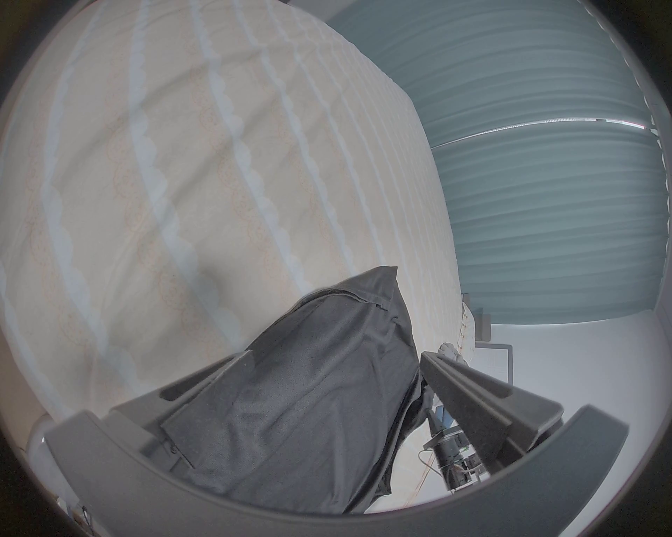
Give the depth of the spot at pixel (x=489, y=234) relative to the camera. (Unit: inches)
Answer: Maybe 45 in.
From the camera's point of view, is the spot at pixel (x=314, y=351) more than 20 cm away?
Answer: No
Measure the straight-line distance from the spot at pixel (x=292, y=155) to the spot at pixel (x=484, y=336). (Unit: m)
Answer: Around 1.99 m.
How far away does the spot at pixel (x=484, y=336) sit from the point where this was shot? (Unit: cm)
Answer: 132 cm.
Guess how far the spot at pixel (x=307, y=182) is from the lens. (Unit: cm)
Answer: It's roughly 18 cm from the lens.
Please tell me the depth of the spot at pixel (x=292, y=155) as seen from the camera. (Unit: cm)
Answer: Estimated at 17 cm.
